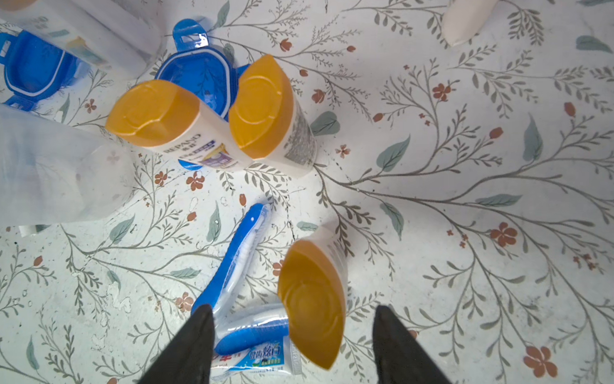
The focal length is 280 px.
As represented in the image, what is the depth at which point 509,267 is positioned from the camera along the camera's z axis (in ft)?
0.691

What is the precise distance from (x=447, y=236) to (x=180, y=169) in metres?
0.231

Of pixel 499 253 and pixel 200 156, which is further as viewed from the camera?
pixel 499 253

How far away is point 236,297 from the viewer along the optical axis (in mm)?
230

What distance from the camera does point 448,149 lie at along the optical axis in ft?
0.720

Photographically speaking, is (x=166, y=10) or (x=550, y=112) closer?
(x=550, y=112)

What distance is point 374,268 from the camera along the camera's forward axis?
22.3cm

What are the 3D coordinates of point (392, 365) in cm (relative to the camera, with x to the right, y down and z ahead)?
(2.4, 4.5, 8.4)

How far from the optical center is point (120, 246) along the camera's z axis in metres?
0.257

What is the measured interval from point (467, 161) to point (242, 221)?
181mm

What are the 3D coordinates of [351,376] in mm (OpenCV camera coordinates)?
(32, 126, 223)

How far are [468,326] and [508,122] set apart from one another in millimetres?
142

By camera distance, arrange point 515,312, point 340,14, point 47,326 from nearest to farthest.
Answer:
point 515,312, point 340,14, point 47,326

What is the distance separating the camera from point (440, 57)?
224 millimetres

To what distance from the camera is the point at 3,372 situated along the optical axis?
268 millimetres

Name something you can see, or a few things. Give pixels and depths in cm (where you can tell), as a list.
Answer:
- blue toothbrush [238,256]: 22.5 cm
- white toothpaste tube [264,355]: 21.4 cm
- upright white orange-capped bottle [311,299]

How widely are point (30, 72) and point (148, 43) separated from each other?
0.170 meters

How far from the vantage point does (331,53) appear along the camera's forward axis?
237 millimetres
